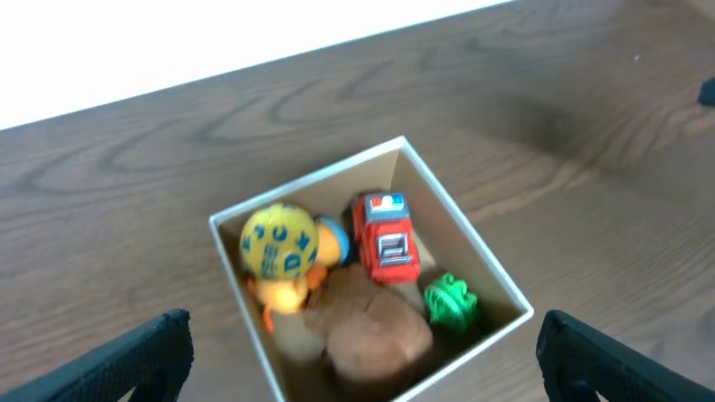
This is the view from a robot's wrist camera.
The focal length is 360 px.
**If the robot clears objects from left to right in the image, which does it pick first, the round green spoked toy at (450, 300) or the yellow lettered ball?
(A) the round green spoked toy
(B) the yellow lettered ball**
(B)

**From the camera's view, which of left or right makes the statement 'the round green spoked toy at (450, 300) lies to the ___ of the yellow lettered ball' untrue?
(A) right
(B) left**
(B)

